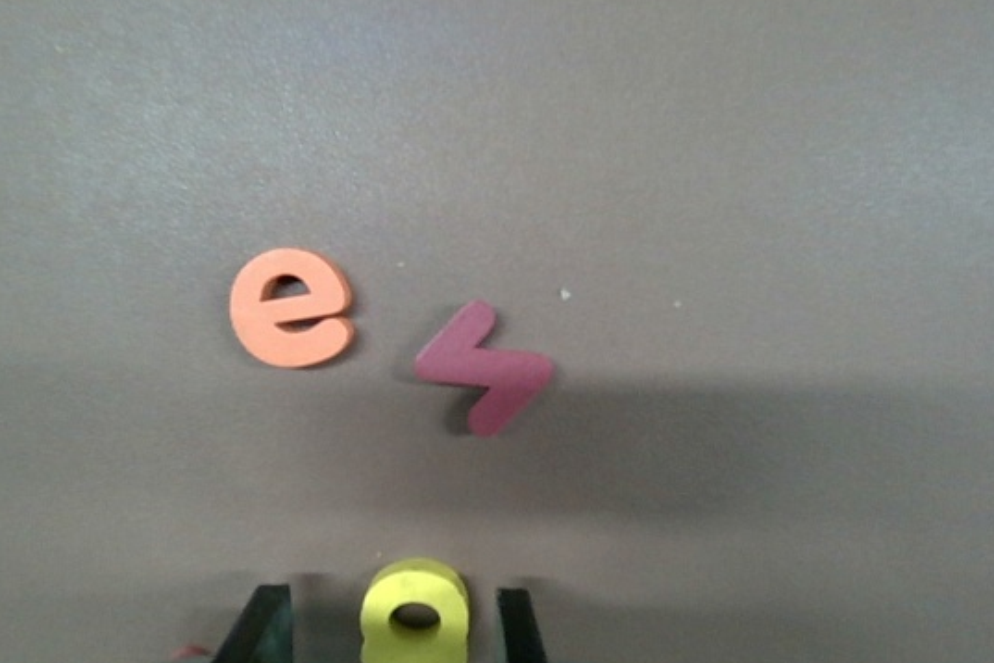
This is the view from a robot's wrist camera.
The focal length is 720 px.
With the dark red letter at column 484, row 367 as the fixed target, is the yellow rounded letter at column 413, row 619 moved down or up in the image?
up
Please indicate whether the dark red letter at column 484, row 367 is to the right or left of the gripper jaws in the image.
right
